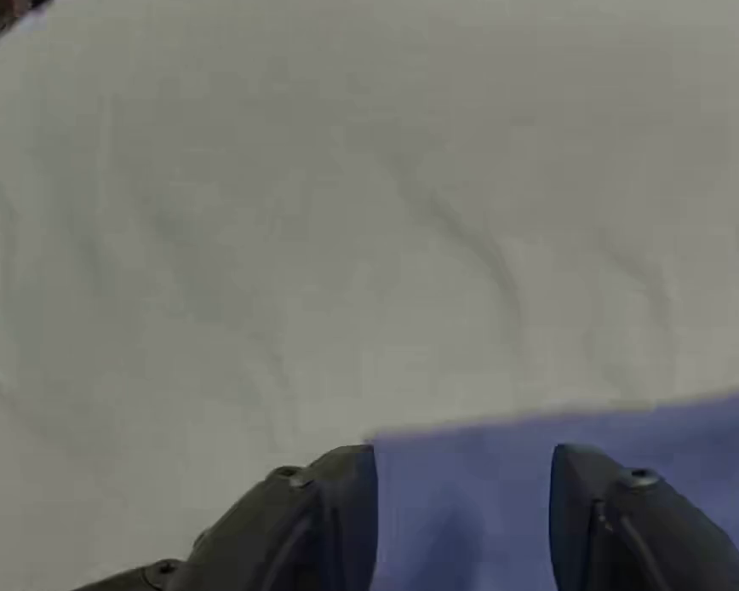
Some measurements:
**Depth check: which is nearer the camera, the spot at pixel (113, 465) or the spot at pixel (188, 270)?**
the spot at pixel (113, 465)

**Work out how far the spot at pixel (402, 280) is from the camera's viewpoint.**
24.8 centimeters

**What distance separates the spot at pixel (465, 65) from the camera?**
38.3 centimeters

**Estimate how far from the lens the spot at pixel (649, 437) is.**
18.6 centimeters

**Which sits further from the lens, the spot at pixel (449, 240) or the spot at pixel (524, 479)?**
the spot at pixel (449, 240)

